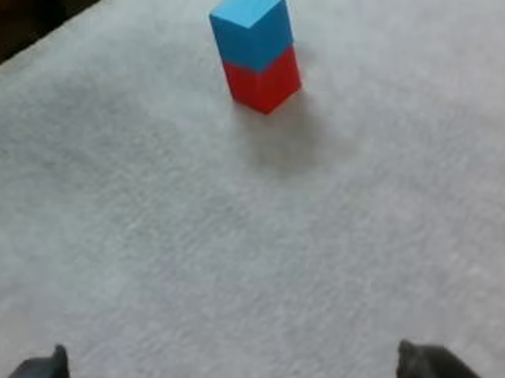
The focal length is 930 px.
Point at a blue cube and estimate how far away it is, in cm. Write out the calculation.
Pixel: (252, 22)
Edges: (215, 37), (288, 20)
Apparent size = sqrt((288 - 215)^2 + (37 - 20)^2) = 75 px
True size ≈ 5.2 cm
Distance = focal length * true size / apparent size = 930 * 5.2 / 75 = 64.5 cm
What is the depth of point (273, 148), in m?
0.64
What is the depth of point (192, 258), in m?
0.58
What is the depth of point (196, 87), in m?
0.72
